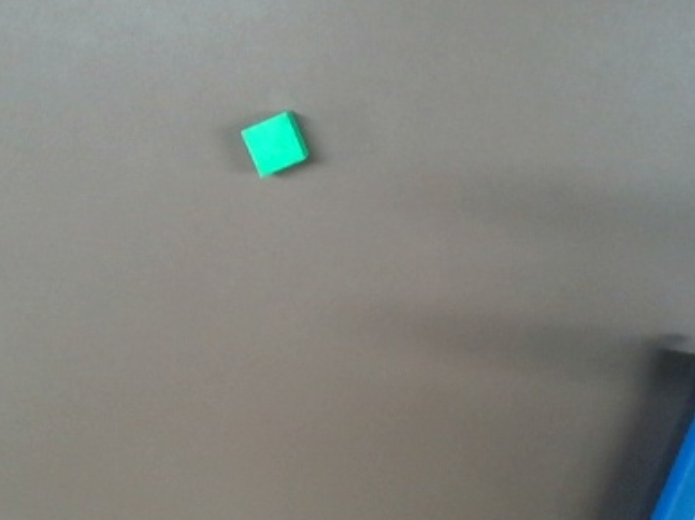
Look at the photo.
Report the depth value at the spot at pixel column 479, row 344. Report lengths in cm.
54.9 cm.

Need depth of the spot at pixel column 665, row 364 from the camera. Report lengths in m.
0.547 m.

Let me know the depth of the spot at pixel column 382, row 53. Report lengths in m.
0.501 m.

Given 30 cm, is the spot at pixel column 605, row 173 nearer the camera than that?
No.

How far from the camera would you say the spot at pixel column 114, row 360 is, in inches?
22.2 in.

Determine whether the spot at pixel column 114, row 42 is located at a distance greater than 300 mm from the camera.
Yes.

